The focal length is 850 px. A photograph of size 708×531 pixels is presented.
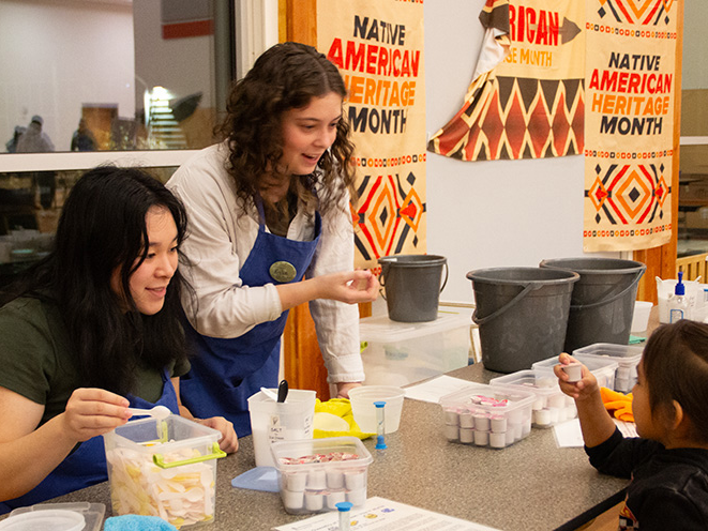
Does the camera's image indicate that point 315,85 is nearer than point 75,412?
No

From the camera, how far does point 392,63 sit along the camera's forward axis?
138 inches

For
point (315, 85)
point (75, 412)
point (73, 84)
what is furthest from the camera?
point (73, 84)

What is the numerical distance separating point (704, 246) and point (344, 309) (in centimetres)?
481

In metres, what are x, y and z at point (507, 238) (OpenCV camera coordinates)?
(0.80, -0.14, 4.41)

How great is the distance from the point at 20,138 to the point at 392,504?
1806mm

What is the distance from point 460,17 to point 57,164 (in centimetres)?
209

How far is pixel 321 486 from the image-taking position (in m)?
1.46

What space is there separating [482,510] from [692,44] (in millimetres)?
5490

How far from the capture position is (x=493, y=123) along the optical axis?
4.11 m

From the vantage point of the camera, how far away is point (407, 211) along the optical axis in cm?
369

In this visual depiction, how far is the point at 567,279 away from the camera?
234cm

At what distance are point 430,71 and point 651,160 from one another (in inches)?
84.1

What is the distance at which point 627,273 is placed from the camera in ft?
8.08

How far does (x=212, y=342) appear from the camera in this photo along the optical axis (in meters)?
2.20

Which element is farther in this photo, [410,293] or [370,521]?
[410,293]

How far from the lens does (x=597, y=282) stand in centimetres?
248

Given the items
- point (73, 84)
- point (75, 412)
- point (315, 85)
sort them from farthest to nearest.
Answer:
point (73, 84), point (315, 85), point (75, 412)

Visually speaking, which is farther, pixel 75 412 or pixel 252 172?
pixel 252 172

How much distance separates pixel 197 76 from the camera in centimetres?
319

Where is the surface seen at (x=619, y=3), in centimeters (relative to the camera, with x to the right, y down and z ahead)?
(156, -154, 492)

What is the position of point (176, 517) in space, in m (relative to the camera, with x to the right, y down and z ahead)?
(-0.29, 0.41, 1.37)

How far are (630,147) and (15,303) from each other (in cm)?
430
